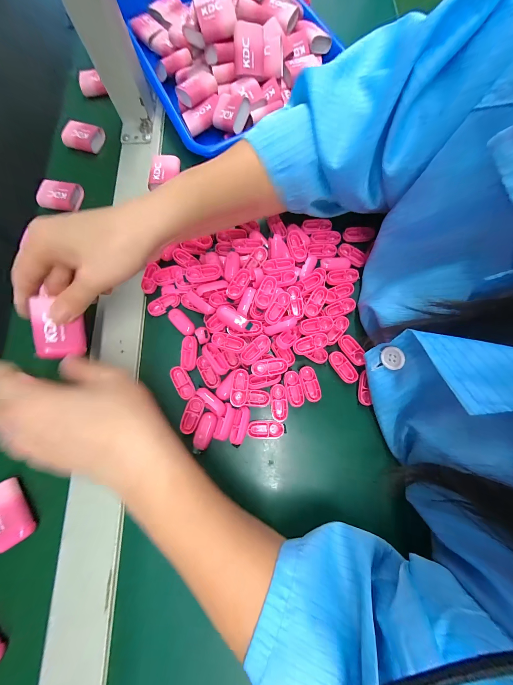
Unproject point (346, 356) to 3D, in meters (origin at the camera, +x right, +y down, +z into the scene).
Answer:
(0.089, 0.014, 0.243)

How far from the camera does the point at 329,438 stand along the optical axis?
0.299 metres

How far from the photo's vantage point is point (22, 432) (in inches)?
5.61

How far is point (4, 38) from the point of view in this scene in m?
0.348

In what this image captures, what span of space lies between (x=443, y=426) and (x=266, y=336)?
15.3 cm

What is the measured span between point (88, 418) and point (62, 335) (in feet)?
0.322

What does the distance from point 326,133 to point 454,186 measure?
0.338 ft

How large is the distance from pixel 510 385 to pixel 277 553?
0.172 metres

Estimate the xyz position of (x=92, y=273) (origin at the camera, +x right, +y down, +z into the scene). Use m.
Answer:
(-0.120, -0.050, 0.179)

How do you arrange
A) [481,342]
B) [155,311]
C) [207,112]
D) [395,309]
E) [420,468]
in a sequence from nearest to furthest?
[481,342] < [420,468] < [395,309] < [155,311] < [207,112]

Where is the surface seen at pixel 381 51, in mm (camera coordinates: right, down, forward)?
(95, -220, 186)

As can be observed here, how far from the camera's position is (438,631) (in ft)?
0.402

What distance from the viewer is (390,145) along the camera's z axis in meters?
0.183

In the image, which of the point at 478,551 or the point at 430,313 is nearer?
the point at 478,551

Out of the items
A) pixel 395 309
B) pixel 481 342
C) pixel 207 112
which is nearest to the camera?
pixel 481 342

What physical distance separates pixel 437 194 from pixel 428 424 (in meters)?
0.167

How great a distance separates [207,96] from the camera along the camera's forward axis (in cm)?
30.1

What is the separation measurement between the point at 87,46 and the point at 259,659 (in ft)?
1.741

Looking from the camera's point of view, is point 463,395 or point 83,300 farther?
point 83,300

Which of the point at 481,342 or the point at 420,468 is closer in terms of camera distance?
the point at 481,342

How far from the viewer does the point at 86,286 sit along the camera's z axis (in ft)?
0.601

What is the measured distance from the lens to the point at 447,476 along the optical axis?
0.168m

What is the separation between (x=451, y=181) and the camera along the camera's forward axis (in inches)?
6.57
